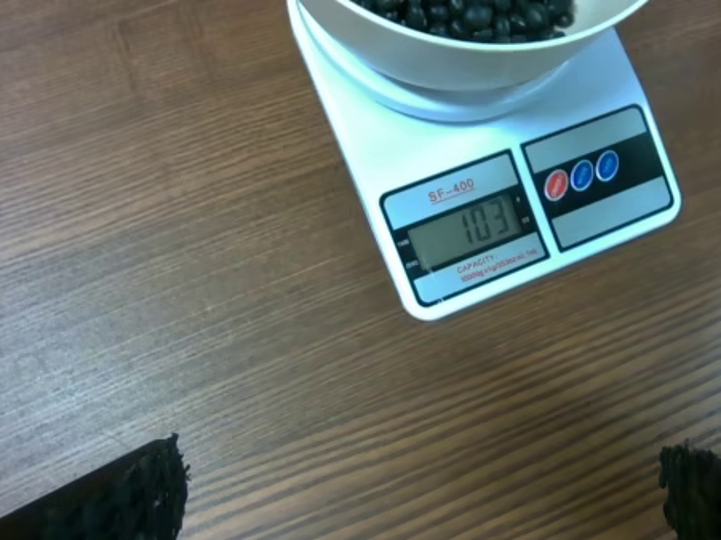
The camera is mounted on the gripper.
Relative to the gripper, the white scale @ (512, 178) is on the right.
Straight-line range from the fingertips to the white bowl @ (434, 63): 13.7 cm.
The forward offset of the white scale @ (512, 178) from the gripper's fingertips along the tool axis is 17.4 cm.
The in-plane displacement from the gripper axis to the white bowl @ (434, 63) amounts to 0.1 cm left and 6.4 cm up.
